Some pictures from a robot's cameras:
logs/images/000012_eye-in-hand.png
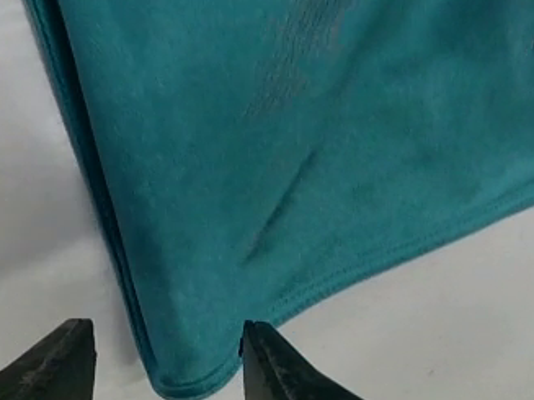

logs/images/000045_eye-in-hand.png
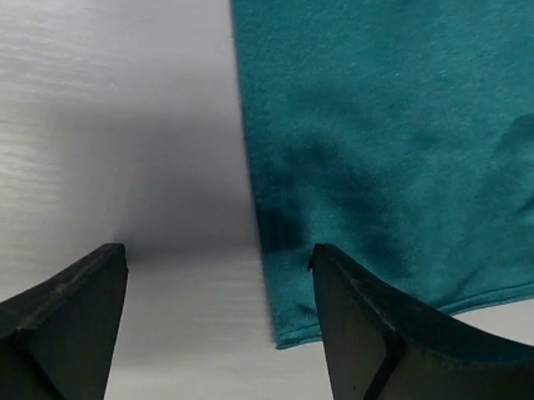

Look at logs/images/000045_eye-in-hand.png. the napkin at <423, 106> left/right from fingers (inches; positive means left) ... -2.4
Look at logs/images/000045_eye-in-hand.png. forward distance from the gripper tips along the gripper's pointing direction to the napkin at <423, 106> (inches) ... 1.3
